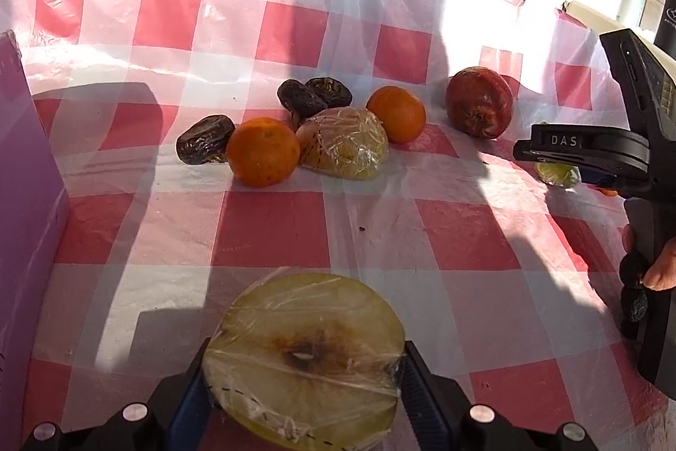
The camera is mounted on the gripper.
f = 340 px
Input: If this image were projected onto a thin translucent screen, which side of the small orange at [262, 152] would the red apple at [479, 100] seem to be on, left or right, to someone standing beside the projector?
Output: right
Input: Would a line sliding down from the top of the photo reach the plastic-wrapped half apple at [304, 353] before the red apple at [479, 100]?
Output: no
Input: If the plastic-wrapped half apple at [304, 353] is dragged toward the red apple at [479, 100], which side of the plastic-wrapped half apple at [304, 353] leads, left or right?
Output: right
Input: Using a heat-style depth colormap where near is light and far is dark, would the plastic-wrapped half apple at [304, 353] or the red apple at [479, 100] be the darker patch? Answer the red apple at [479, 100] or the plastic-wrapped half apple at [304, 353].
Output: the red apple
